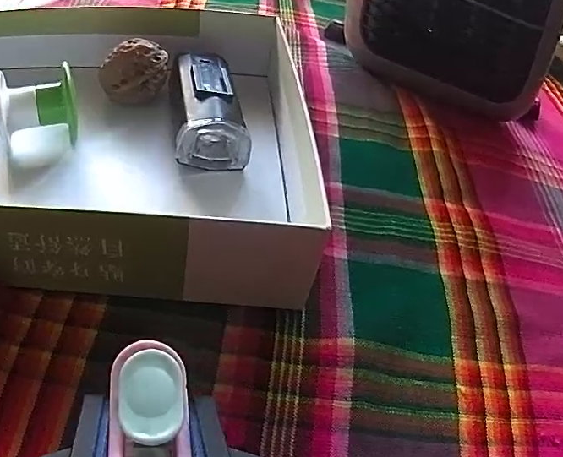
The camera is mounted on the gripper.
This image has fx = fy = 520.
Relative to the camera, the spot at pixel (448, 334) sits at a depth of 16.5cm.
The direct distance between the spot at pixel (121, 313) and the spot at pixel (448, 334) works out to 10.5cm.
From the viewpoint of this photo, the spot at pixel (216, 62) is 22.2cm away.
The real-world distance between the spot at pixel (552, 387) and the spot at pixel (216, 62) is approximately 18.6cm.
